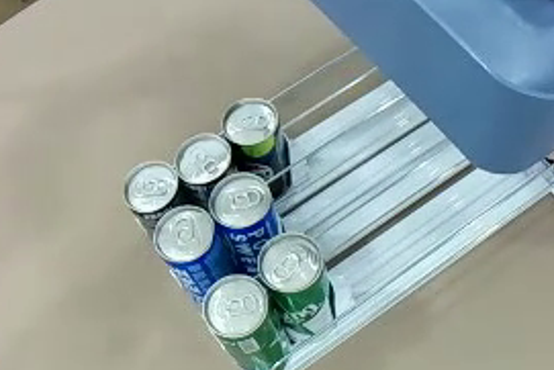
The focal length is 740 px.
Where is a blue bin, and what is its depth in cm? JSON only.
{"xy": [532, 97], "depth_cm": 37.3}
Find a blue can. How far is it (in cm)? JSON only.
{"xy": [242, 205], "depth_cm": 59.5}
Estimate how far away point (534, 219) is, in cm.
72.8
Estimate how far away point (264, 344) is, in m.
0.595
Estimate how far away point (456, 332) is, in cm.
68.8
